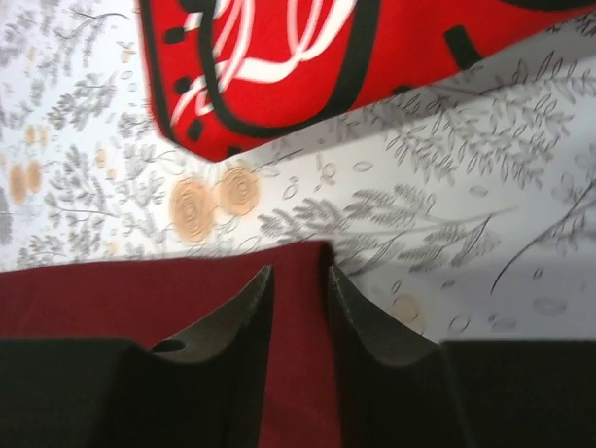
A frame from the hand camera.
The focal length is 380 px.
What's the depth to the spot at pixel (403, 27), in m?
Around 0.098 metres

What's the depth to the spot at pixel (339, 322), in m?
Around 0.102 metres

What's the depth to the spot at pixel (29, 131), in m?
Around 0.354 metres

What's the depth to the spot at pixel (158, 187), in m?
Around 0.246 metres

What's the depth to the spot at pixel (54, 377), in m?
Around 0.032 metres

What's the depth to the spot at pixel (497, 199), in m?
Around 0.133 metres

